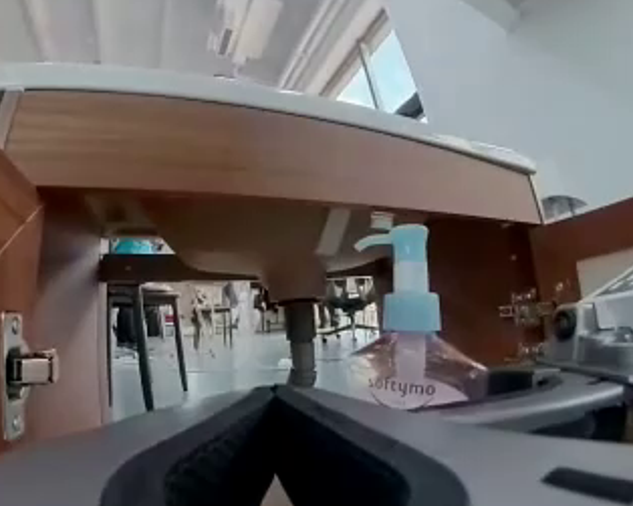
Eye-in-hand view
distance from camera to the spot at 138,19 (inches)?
roughly 167.3in
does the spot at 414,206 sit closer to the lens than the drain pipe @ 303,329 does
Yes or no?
yes
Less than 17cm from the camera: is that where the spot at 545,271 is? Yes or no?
no
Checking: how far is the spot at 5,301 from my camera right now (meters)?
roughly 0.095m
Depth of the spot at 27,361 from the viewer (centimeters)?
roughly 11.1cm
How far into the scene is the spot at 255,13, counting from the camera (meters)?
roughly 4.094m
